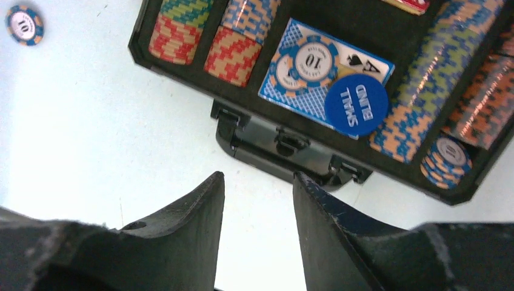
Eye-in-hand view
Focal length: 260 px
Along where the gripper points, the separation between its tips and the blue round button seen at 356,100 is 75 mm.
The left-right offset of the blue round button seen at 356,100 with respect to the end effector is 76 mm right.
